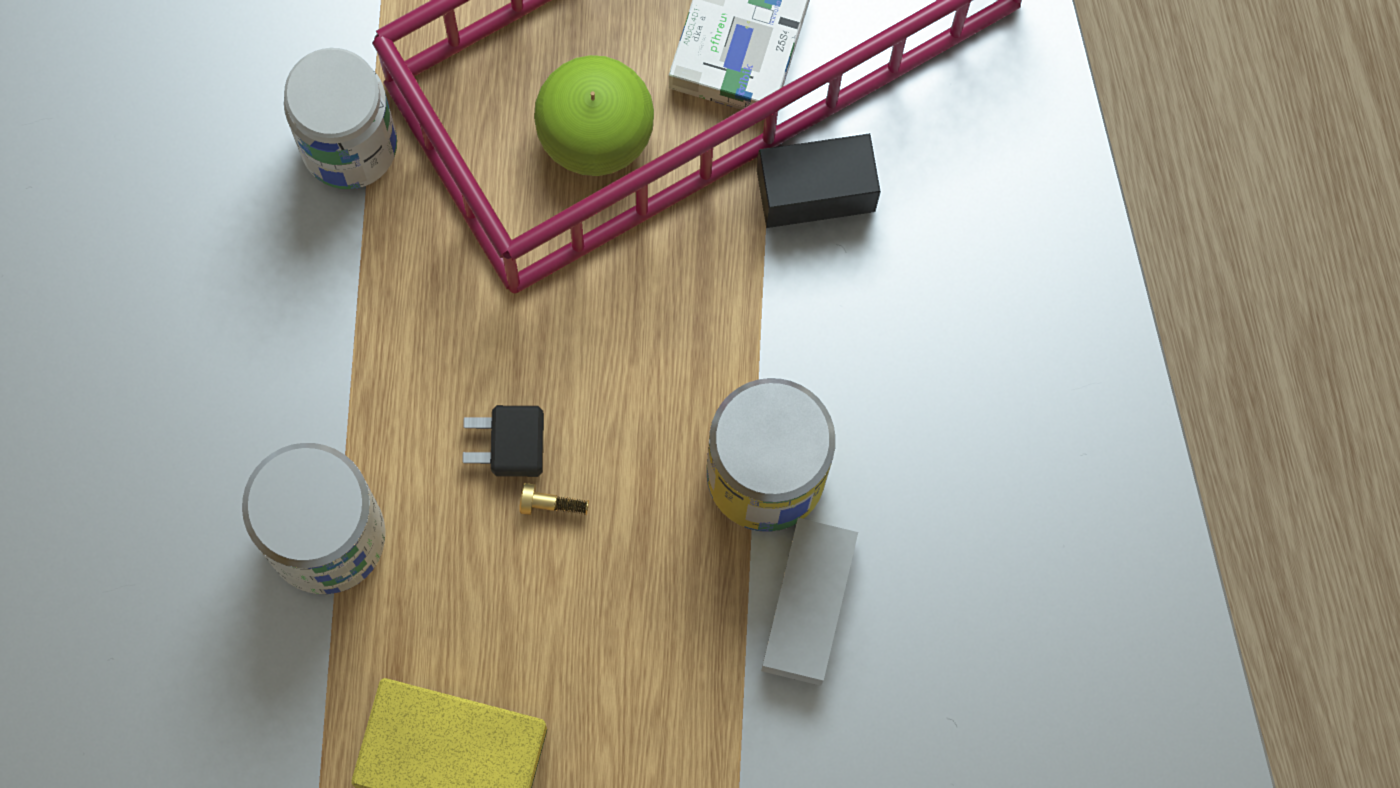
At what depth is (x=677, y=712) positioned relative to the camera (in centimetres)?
178.3

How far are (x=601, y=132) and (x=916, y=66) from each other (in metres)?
0.22

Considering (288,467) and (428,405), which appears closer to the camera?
(288,467)

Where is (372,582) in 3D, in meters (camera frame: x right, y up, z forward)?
(-0.201, -0.116, 1.797)

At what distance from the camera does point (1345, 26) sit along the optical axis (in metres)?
2.88

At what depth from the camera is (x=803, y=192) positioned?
1.81 m

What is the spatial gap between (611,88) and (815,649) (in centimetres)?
36.5

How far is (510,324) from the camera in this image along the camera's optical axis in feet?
6.02

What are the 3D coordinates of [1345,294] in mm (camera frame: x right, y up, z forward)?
(622, 96, 2821)

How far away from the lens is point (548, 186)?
6.081 feet

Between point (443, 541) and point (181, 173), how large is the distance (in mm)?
290

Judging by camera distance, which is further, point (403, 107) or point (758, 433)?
point (403, 107)

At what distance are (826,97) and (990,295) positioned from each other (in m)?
0.16

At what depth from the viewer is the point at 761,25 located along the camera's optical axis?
72.83 inches

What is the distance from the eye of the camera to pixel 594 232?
72.20 inches

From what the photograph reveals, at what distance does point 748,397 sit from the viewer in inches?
67.45
